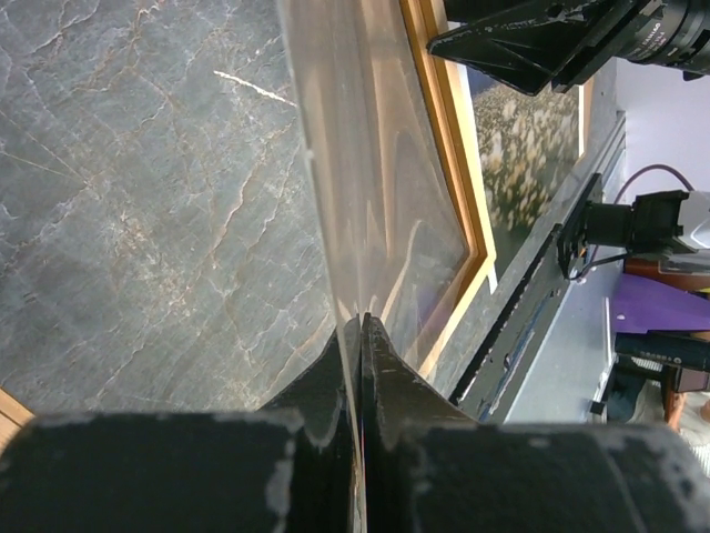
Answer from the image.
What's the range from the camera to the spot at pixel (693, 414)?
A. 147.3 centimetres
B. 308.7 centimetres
B
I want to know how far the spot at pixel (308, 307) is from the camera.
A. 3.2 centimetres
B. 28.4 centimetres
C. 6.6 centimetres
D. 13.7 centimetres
B
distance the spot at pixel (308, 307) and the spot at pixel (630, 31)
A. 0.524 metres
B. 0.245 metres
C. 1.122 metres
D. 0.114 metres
B
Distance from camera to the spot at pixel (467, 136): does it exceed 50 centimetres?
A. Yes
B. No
B
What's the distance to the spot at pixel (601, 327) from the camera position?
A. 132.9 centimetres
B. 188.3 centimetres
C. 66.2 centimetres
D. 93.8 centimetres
D
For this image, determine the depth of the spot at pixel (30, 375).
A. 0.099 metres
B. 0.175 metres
B
